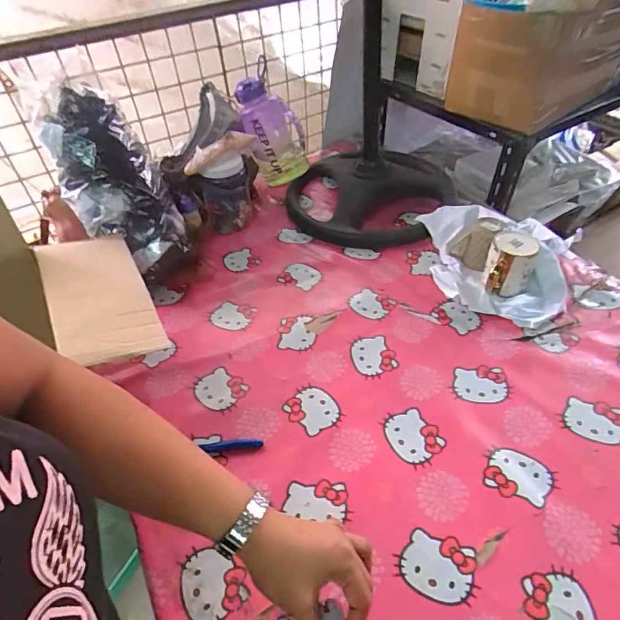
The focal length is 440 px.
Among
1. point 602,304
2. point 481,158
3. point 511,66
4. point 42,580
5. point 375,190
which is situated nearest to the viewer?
point 42,580

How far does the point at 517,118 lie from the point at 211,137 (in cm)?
63.8

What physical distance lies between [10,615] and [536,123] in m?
1.047

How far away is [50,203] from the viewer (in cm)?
86.4

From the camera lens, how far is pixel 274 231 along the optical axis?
100.5 centimetres

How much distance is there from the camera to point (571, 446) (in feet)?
1.978

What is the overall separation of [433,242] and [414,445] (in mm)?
470

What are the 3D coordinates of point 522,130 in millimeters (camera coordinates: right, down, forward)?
(443, -373, 916)

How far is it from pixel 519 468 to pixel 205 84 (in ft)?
3.180

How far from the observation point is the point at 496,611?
474 millimetres

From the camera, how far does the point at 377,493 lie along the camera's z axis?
57.7 cm

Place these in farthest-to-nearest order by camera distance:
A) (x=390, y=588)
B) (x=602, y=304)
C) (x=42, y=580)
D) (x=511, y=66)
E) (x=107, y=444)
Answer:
(x=511, y=66), (x=602, y=304), (x=390, y=588), (x=107, y=444), (x=42, y=580)

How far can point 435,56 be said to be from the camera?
100.6 centimetres

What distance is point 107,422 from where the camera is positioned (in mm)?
347

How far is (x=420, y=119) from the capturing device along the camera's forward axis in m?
1.299

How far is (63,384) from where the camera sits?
0.335 m

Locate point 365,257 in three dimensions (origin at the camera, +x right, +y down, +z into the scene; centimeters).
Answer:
(11.6, -11.1, 92.4)

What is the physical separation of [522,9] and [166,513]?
0.979 m

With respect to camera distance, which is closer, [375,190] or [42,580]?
[42,580]

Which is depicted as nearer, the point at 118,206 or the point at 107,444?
the point at 107,444

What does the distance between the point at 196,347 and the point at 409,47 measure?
0.933 metres

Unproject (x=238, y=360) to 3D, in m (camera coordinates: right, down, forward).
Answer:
(-0.120, 0.086, 0.744)

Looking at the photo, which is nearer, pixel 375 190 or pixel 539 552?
pixel 539 552
